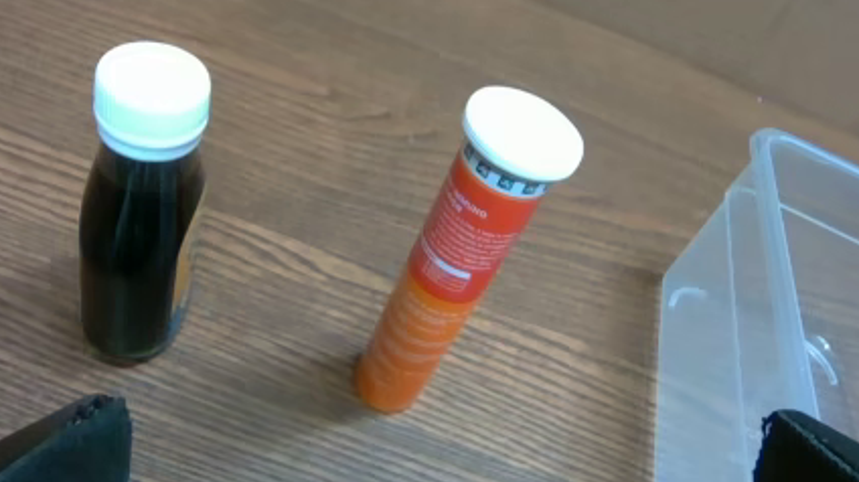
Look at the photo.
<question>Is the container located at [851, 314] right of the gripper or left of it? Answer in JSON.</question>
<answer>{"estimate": "right"}</answer>
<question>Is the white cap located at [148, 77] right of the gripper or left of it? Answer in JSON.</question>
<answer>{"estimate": "left"}</answer>
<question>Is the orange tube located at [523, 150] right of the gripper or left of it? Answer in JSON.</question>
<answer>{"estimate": "right"}</answer>
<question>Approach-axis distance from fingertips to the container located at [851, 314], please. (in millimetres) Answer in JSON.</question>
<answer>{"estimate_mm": 230}</answer>
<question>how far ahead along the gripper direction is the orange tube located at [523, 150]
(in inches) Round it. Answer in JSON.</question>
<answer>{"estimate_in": 3}</answer>
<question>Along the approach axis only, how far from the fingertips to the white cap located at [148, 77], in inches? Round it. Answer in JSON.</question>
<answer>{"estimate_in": 4}</answer>
